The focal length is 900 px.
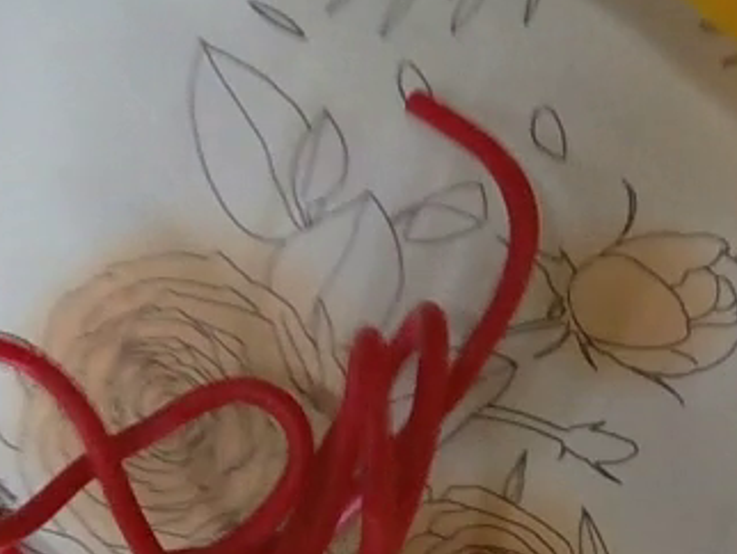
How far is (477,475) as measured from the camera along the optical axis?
0.103m

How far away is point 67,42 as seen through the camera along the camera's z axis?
0.109m

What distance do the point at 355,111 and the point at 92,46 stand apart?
0.113 ft

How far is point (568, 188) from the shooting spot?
10.3 centimetres

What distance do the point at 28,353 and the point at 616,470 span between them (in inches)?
2.80

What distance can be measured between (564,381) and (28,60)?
0.076m

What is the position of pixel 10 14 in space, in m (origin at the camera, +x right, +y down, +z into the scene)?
(-0.046, -0.034, 0.110)

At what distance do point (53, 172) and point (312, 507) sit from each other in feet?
0.171

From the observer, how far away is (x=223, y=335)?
10.7 centimetres

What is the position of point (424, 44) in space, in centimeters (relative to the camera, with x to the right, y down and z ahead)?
(0.6, -2.7, 10.4)

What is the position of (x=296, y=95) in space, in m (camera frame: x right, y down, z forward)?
(-0.009, -0.022, 0.106)

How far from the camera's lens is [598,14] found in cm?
10.2

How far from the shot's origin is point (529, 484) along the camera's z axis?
103 mm

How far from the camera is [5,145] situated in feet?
0.360

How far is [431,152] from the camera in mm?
104

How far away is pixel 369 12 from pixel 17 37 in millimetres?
45

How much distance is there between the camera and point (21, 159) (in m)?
0.110
